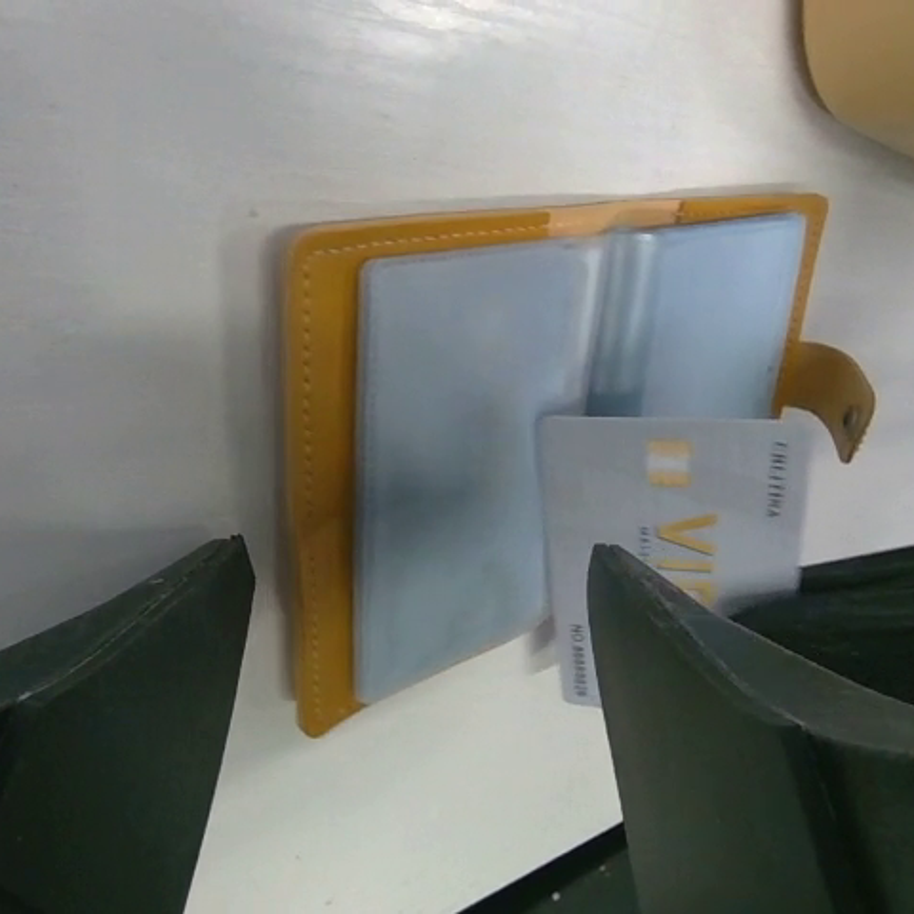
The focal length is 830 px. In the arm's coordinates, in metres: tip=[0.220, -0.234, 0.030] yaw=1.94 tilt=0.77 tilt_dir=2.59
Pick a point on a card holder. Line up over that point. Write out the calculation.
Card holder: at (355, 503)
Where the gripper would land: (373, 522)
Error right in the image ~ -0.003 m
Error up in the image ~ 0.004 m
Image right, in the arm's axes = (cos(yaw), sin(yaw)) = (cos(1.94), sin(1.94)) = (-0.361, 0.933)
Image up, in the arm's axes = (-sin(yaw), cos(yaw)) = (-0.933, -0.361)
Move = error right * image right + error up * image up = -0.003 * (-0.361, 0.933) + 0.004 * (-0.933, -0.361) = (-0.003, -0.004) m
Goal = tip + move = (0.220, -0.234) + (-0.003, -0.004) = (0.217, -0.238) m
Distance to move = sqrt((-0.003)**2 + (-0.004)**2) = 0.005 m
Lined up before the move (within 0.02 m)? 0.005 < 0.02, so yes
